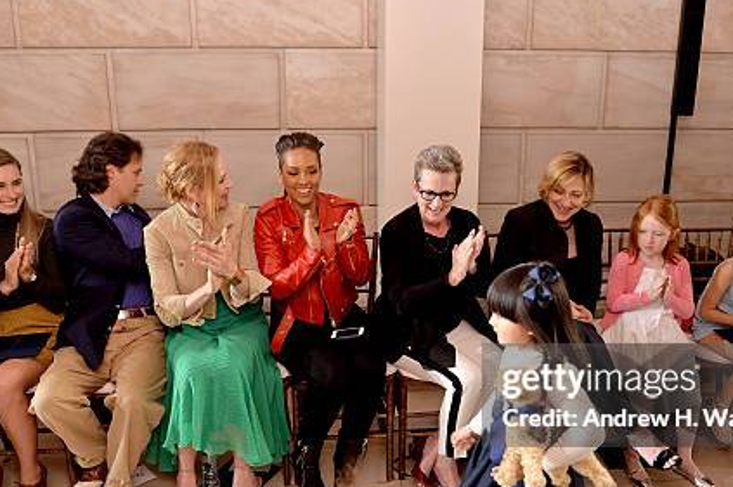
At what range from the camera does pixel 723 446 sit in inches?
135

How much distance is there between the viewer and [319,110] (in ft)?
13.2

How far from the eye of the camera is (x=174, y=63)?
154 inches

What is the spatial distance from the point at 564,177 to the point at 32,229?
2.23m

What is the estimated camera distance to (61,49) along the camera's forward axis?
12.7 feet

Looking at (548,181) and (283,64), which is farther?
(283,64)

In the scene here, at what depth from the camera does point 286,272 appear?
312 centimetres

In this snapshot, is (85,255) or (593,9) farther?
(593,9)

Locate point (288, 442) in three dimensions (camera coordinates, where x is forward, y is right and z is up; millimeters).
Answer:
(3165, -323, -827)

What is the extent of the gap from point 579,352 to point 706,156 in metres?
2.71

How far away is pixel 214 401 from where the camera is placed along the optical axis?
2933 millimetres

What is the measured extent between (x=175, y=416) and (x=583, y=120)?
2674mm

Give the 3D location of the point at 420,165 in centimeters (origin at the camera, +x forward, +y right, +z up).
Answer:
(321, 22, 32)

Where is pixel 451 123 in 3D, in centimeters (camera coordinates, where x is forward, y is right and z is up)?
(377, 42, 58)

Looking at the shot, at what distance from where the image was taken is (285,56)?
13.0 feet

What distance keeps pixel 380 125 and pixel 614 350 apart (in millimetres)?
1620

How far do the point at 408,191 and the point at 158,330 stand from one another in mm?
1405

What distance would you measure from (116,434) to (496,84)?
2561mm

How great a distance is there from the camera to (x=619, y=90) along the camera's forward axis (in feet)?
13.8

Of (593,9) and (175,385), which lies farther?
(593,9)

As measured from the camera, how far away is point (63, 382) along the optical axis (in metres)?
2.94
